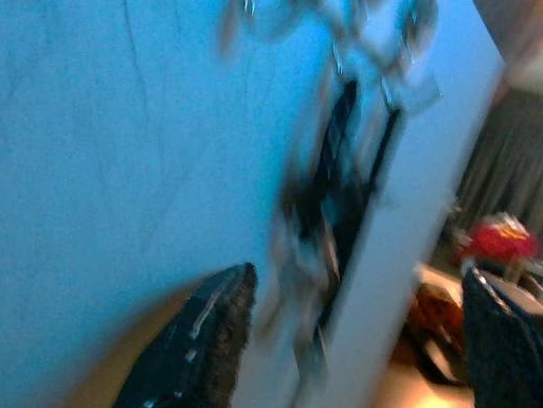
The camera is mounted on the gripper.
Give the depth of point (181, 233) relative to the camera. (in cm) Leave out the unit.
10.7

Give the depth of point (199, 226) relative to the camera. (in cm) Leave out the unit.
11.1

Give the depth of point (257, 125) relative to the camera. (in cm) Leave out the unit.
11.6

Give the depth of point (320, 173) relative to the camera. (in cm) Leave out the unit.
14.3

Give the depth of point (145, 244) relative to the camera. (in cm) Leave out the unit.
10.0

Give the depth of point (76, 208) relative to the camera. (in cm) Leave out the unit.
8.5

